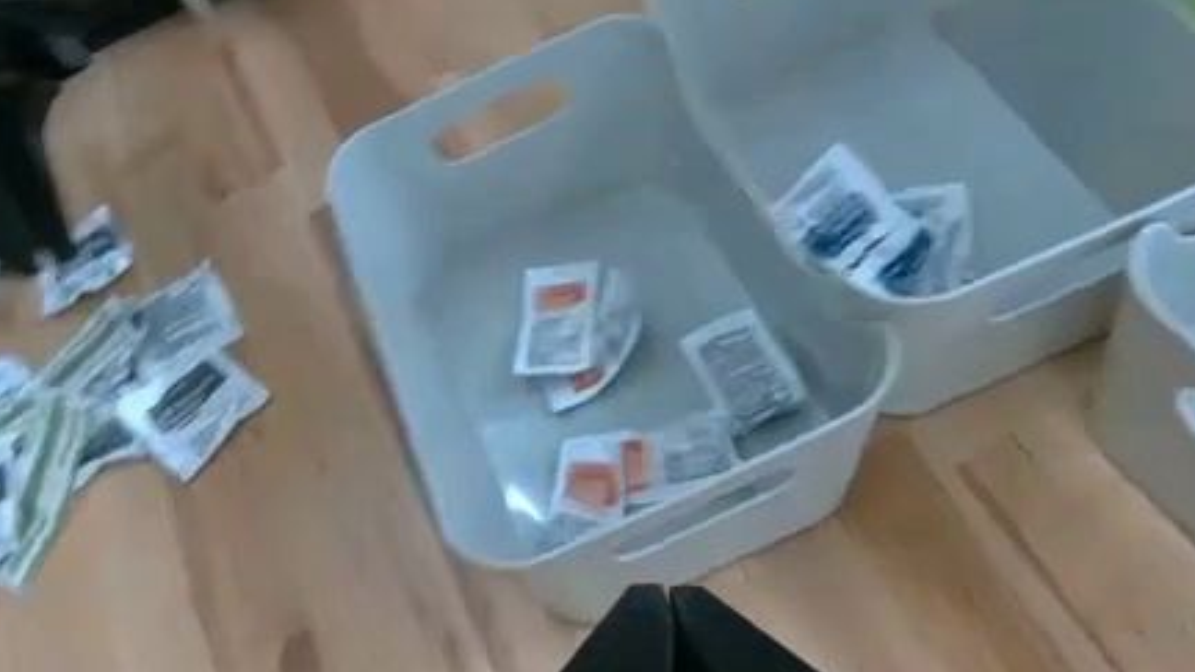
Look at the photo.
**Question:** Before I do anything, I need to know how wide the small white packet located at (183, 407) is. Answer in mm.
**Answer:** 52 millimeters

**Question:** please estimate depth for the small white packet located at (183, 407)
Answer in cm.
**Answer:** 39.4 centimeters

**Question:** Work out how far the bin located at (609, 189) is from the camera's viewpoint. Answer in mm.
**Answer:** 392 millimeters

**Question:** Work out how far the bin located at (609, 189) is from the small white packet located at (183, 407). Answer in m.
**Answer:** 0.211 meters

